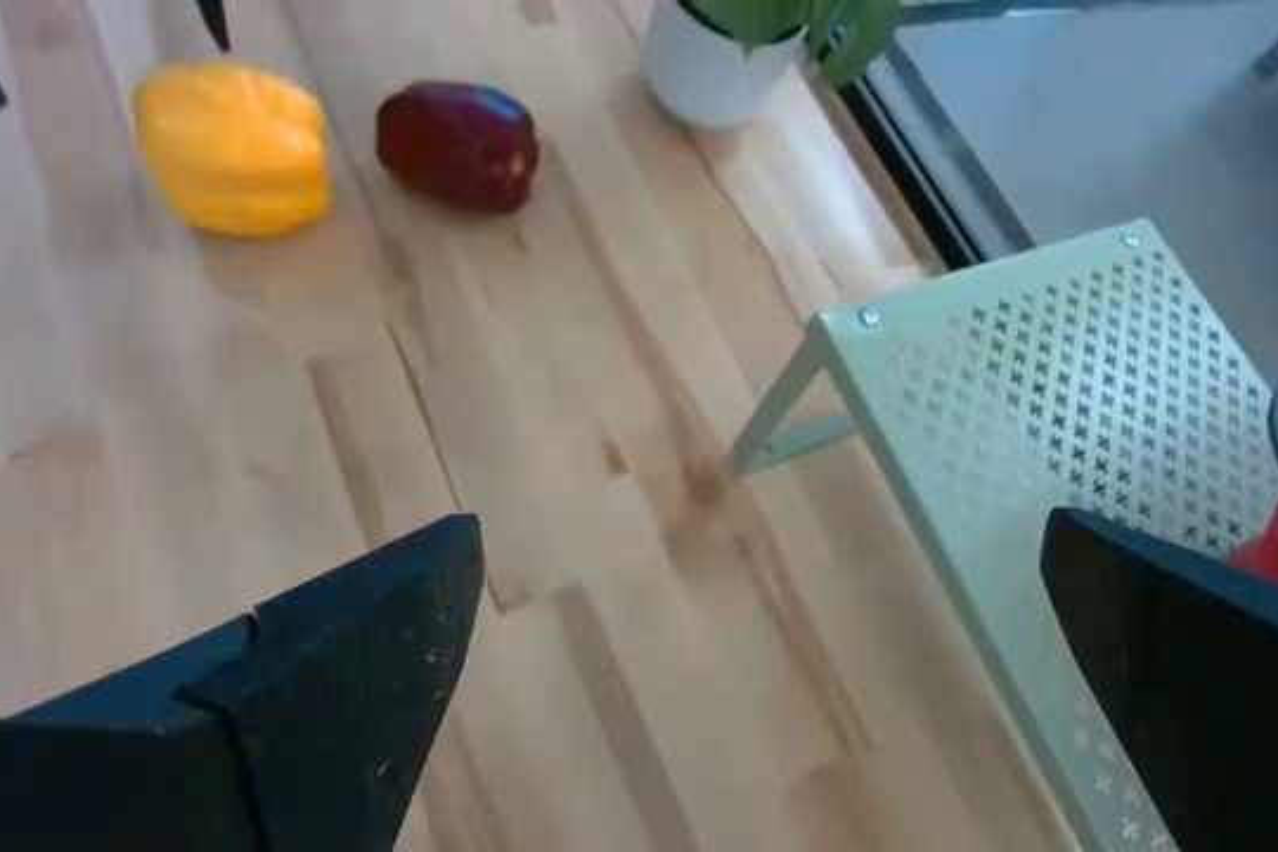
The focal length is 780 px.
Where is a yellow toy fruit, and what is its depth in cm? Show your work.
Pixel: (228, 119)
Opposite edges: (225, 62), (239, 234)
Span in pixels = sqrt((239 - 225)^2 + (234 - 62)^2) = 173 px
Physical span ≈ 7.9 cm
Distance = focal length * physical span / span in pixels = 780 * 7.9 / 173 = 35.6 cm
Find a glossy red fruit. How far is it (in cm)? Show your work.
Pixel: (460, 150)
Opposite edges: (378, 122), (538, 162)
Span in pixels = sqrt((538 - 378)^2 + (162 - 122)^2) = 165 px
Physical span ≈ 8.5 cm
Distance = focal length * physical span / span in pixels = 780 * 8.5 / 165 = 40.2 cm
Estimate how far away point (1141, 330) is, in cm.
36.3
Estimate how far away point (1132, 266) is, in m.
0.380
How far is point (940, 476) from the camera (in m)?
0.296
